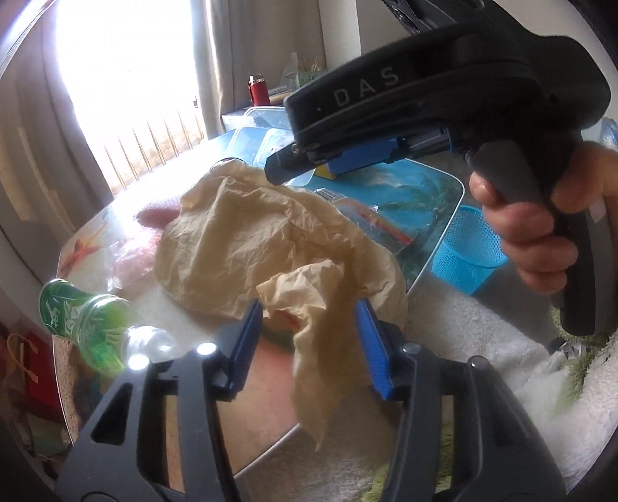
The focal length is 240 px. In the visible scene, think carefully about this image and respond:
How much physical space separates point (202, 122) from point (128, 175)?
1.128 m

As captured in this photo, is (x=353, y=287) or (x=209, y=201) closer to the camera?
(x=353, y=287)

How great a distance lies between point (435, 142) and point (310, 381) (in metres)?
0.154

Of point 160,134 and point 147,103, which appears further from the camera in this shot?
point 160,134

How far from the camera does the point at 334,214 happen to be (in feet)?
0.585

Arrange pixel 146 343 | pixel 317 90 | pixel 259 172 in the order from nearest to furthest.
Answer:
pixel 317 90, pixel 146 343, pixel 259 172

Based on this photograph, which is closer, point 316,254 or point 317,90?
point 317,90

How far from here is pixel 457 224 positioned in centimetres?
66.3

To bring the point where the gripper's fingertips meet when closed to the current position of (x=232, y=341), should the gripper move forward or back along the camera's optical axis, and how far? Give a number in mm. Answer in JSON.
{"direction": "back", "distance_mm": 46}

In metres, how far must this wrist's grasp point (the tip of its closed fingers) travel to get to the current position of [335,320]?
0.028

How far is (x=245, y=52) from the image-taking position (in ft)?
3.002

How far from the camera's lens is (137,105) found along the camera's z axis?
4.346 ft

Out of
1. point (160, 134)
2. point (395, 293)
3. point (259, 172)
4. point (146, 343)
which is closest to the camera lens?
point (146, 343)

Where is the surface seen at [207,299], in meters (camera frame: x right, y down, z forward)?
(-0.082, 0.042, 0.172)

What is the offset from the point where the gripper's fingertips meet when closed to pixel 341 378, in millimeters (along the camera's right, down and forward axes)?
(20, 52, 8)

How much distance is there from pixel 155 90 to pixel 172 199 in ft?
6.677

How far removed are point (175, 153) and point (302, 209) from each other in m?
2.252

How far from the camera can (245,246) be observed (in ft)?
0.571

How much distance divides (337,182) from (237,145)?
0.172 metres

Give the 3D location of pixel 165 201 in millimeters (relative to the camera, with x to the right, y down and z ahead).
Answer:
(-169, -52, 236)

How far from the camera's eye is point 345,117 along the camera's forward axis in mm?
62

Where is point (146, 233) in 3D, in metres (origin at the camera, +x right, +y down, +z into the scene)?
(-0.234, -0.018, 0.280)

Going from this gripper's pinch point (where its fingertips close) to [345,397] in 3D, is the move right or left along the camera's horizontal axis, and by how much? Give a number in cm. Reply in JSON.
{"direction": "right", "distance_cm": 2.5}

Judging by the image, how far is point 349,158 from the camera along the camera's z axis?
16.3 centimetres

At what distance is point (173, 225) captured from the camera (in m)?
0.213

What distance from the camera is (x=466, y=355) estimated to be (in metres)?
0.145

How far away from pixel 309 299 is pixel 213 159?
0.419 metres
